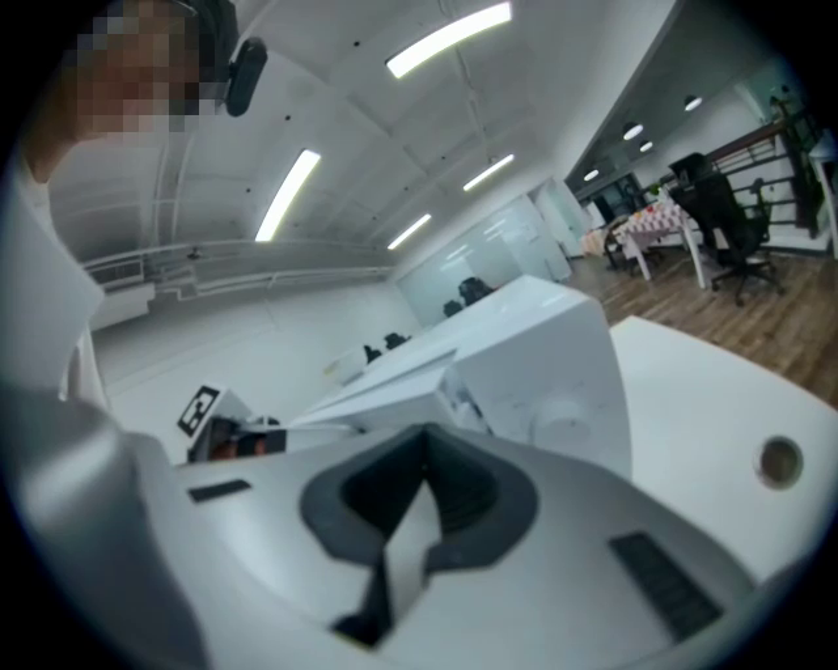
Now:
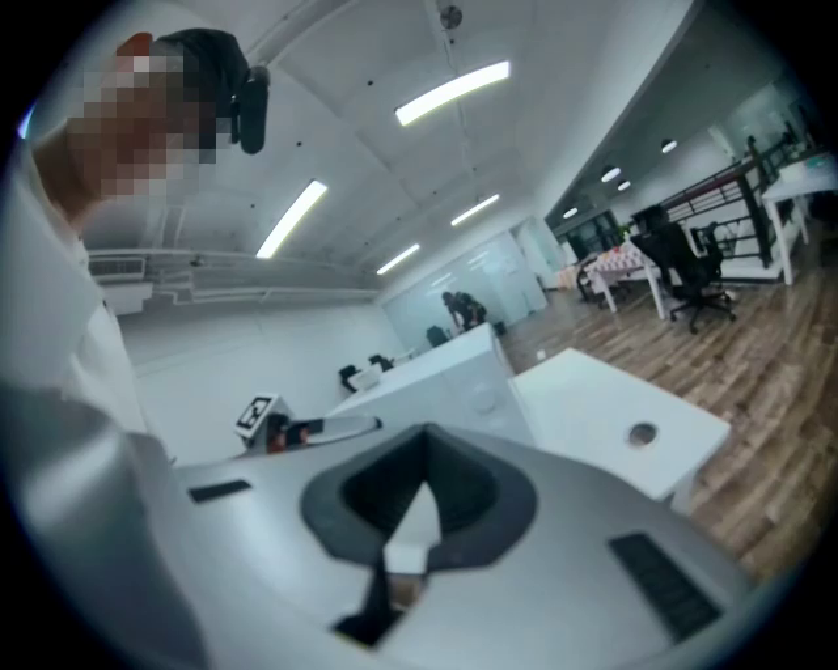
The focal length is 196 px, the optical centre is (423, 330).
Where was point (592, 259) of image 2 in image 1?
[622, 221]
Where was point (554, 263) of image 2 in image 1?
[577, 229]
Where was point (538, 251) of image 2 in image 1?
[560, 217]
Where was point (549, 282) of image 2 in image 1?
[572, 249]
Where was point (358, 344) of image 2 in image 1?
[373, 324]
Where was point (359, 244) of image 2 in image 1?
[367, 219]
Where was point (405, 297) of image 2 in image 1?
[419, 272]
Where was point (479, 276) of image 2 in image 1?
[498, 246]
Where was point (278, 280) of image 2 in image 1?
[284, 264]
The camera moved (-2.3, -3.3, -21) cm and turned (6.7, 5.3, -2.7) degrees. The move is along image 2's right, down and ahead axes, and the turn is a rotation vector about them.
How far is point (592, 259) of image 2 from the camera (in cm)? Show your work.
Match in image 1: (622, 221)
Lens distortion: too large to triangulate
Depth by eye: about 257.0 cm
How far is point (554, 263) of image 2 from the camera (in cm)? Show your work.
Match in image 1: (577, 229)
Lens distortion: too large to triangulate
Depth by eye: about 476.1 cm
